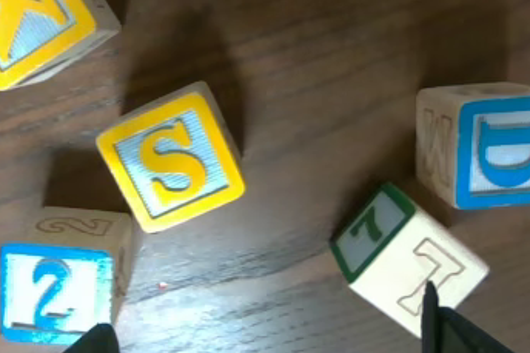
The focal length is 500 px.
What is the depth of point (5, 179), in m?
0.157
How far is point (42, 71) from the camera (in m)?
0.130
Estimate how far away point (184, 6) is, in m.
0.147
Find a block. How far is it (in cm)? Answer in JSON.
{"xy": [490, 125], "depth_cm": 13.2}
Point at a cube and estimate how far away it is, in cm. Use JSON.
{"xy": [168, 147], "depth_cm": 12.8}
